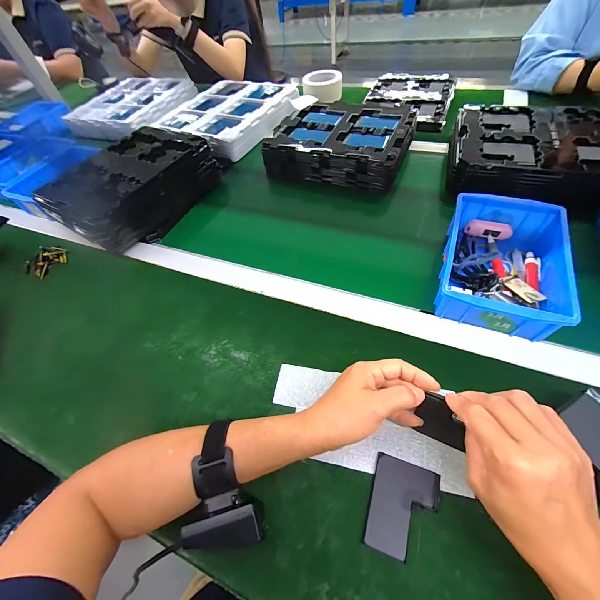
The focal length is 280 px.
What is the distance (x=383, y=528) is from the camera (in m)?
0.264

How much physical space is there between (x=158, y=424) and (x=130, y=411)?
0.153ft

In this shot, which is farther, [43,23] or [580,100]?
[43,23]

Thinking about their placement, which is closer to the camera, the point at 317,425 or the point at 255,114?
the point at 317,425

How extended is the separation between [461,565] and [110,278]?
57.3cm

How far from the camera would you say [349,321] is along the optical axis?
39.8 cm

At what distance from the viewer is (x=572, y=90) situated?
24.97 inches

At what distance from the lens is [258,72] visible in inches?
41.03

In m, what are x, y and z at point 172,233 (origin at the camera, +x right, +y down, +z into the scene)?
(-0.258, -0.136, 0.565)

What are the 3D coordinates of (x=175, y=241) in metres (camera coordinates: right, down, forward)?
(-0.256, -0.121, 0.575)

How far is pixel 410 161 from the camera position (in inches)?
26.10

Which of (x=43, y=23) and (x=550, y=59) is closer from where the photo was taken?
(x=550, y=59)

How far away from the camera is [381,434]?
313mm

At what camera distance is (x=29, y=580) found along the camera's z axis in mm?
186

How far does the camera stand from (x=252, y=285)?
449 millimetres

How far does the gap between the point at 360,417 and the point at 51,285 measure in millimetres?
556

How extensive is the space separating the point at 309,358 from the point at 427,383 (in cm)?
14.4

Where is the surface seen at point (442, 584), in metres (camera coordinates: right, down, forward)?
(0.119, 0.237, 0.244)

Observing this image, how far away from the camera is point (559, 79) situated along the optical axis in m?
0.637

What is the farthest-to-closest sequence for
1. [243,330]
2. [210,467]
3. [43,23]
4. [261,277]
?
[43,23]
[261,277]
[243,330]
[210,467]

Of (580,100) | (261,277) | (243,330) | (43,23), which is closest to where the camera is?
(243,330)

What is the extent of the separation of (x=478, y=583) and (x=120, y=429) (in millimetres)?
386

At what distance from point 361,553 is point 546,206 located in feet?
1.543
